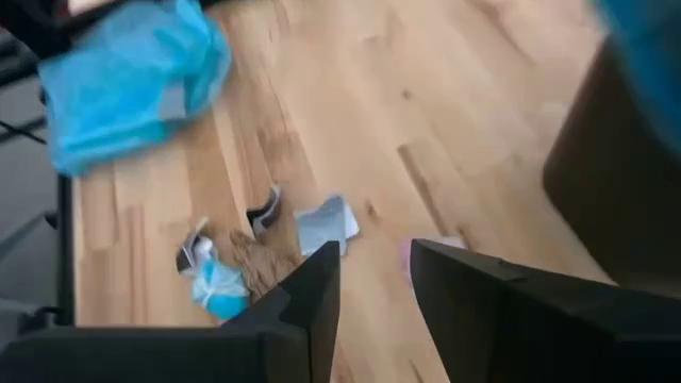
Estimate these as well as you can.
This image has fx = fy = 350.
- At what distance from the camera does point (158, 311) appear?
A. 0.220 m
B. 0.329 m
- B
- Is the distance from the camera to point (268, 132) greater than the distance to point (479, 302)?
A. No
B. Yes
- B
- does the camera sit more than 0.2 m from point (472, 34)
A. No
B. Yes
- B
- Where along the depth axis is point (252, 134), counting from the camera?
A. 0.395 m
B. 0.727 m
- A
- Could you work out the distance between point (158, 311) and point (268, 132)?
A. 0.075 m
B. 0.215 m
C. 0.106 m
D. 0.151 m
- B
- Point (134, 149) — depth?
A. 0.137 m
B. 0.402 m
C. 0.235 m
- B
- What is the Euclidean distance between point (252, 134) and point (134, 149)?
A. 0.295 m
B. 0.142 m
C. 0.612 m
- B
